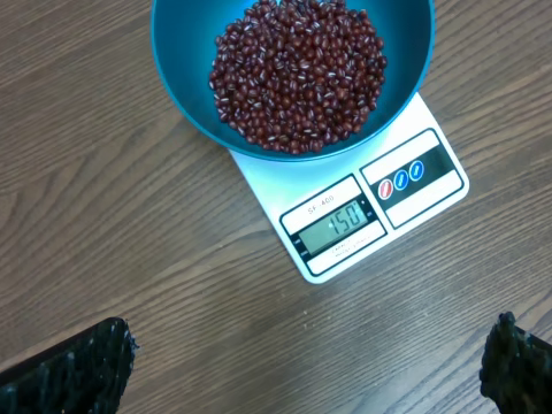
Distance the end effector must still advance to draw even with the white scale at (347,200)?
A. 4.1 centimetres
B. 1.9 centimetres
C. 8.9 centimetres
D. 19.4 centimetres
D
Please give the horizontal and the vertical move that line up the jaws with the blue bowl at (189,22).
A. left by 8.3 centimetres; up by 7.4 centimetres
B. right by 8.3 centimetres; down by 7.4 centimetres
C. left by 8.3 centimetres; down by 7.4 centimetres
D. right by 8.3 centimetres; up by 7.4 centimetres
A
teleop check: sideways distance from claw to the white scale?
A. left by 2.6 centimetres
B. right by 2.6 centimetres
B
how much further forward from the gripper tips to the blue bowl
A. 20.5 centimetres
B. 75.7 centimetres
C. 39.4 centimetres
A
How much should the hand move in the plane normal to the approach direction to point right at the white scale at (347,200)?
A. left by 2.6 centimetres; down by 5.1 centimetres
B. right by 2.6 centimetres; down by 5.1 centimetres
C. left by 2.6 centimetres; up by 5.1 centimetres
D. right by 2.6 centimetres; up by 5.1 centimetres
B
